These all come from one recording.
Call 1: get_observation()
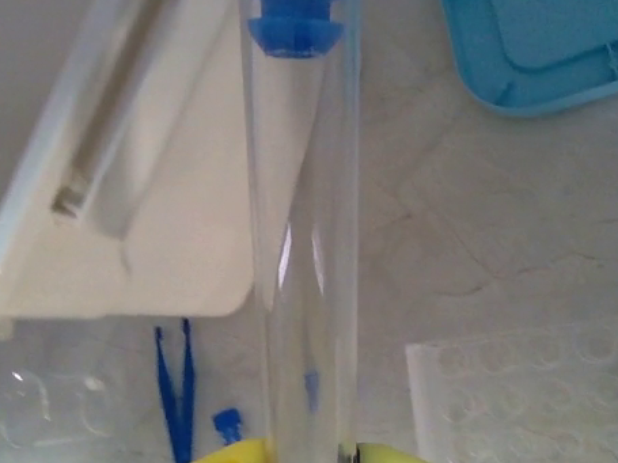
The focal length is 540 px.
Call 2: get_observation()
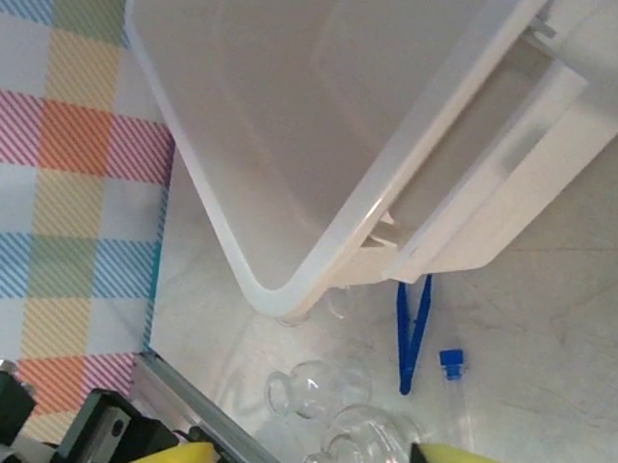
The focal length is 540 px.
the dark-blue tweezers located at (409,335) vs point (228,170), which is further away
dark-blue tweezers located at (409,335)
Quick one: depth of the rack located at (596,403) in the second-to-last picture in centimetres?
22.2
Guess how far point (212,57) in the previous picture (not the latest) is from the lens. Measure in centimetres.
21.3
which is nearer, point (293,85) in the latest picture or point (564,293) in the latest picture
point (564,293) in the latest picture
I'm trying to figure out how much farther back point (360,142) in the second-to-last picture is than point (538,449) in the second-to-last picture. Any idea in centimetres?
8.6
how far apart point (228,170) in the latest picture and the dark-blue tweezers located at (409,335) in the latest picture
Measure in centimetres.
18.6
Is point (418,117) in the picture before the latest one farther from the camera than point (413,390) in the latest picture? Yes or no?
No.
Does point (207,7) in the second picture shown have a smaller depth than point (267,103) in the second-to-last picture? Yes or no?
No.
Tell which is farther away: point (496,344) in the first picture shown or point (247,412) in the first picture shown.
point (247,412) in the first picture shown
